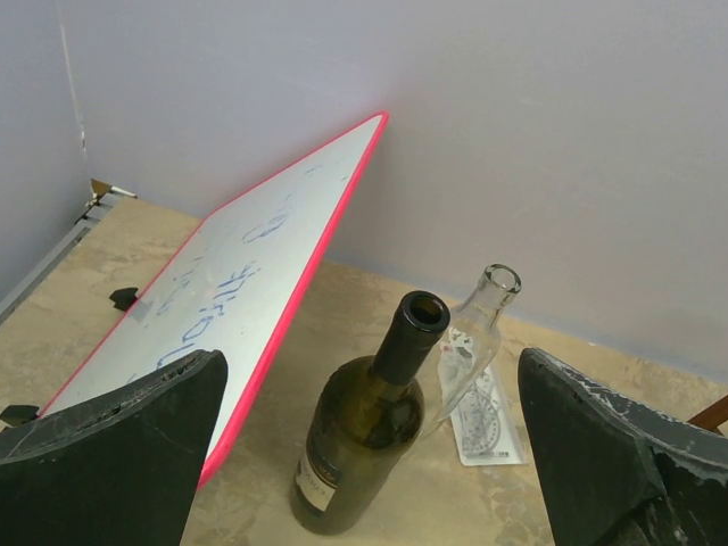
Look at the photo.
How far are the pincers' tips from the wine bottle at (369, 412)? I need it in cm. A rough figure will do.

18

Give the lateral move that would center the gripper on the red-edged whiteboard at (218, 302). I need it in cm. A rough figure will do.

12 left

Suppose you drive the end effector forward by 30 cm. Would you still come up short of the red-edged whiteboard? (Y/N)

N

